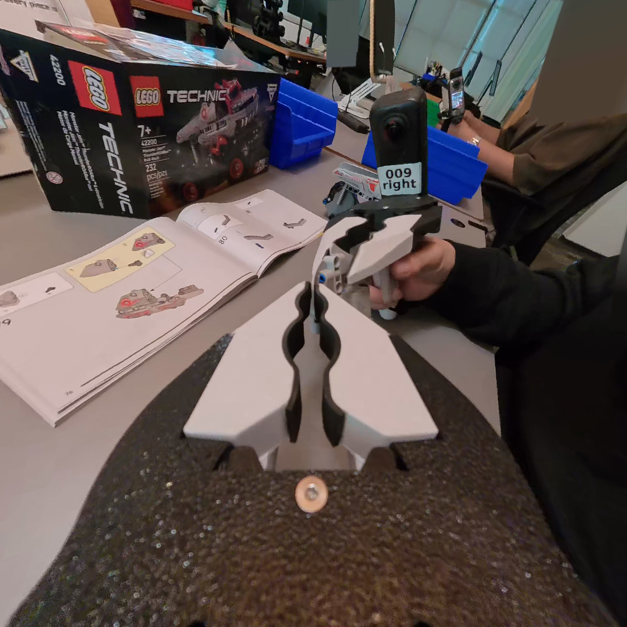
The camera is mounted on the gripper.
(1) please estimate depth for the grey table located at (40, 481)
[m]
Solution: Approx. 0.143 meters.
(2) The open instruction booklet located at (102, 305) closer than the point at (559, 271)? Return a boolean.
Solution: True
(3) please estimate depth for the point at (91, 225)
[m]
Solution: Approx. 0.279 meters.
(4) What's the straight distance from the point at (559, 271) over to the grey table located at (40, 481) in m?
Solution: Approx. 0.520 meters.
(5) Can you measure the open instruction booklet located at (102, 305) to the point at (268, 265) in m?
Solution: Approx. 0.163 meters.
